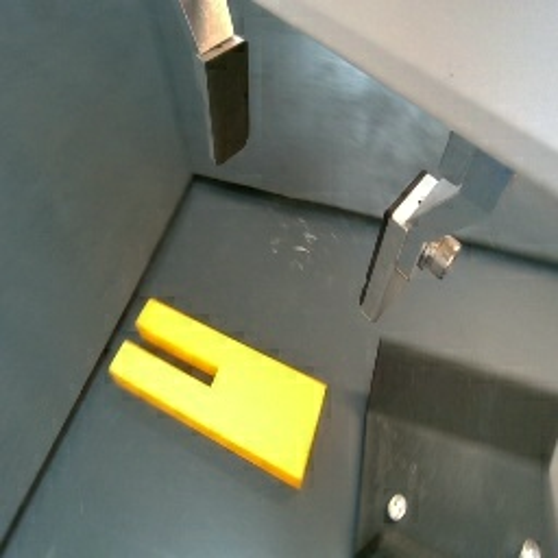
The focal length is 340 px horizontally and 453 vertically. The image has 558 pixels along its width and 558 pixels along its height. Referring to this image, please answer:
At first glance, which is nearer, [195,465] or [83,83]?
[195,465]

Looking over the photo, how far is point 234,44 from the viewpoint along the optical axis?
151mm

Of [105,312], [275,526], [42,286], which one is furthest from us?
[105,312]

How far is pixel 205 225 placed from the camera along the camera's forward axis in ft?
1.124

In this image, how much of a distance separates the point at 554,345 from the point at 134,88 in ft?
1.343

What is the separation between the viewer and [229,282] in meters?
0.309

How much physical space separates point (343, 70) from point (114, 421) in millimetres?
304

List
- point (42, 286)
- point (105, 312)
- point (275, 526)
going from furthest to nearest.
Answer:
1. point (105, 312)
2. point (42, 286)
3. point (275, 526)

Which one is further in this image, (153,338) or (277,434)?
(153,338)

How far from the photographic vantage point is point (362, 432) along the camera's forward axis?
24.4 centimetres

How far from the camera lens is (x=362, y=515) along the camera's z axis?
0.697ft

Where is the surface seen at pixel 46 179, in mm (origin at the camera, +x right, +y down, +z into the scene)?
(-173, -58, 259)

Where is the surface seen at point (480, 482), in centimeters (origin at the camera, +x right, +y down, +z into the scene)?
(13.5, 9.8, 22.0)

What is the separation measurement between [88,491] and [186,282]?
0.142m

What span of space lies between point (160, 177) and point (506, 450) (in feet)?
1.086

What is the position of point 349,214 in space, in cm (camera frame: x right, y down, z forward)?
(7.9, -5.1, 34.7)

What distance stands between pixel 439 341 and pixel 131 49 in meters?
0.350

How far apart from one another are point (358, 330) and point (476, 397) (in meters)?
0.091

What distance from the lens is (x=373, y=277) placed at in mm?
126

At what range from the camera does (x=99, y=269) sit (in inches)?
10.91

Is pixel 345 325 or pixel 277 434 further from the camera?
pixel 345 325

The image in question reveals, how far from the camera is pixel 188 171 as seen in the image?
364mm

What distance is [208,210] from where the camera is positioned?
13.88 inches
